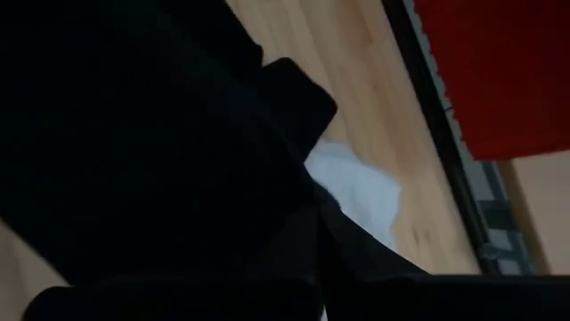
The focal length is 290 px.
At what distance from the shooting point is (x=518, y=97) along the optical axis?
312 millimetres

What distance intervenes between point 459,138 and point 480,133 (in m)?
0.049

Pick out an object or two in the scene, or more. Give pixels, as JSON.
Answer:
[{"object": "white garment", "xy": [351, 193]}]

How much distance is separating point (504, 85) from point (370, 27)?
19.7cm

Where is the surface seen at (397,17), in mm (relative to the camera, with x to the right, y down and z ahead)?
(168, -219, 434)

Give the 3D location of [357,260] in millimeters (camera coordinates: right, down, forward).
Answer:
(15, 21, 63)

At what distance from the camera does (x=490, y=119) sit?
350mm

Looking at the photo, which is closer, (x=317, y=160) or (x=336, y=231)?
(x=336, y=231)

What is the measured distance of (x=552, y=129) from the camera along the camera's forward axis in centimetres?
29.2

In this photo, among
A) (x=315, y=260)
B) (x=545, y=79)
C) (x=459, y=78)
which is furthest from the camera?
(x=459, y=78)

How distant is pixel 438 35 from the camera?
15.05 inches

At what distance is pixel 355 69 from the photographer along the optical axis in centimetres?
41.3

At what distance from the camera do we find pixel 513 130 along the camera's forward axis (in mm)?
329

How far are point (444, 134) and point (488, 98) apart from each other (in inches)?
3.62

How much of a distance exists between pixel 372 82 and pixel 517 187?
0.261 m

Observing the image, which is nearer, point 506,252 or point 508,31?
point 508,31

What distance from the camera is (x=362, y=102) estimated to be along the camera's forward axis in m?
0.408

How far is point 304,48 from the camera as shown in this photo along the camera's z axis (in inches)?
15.55
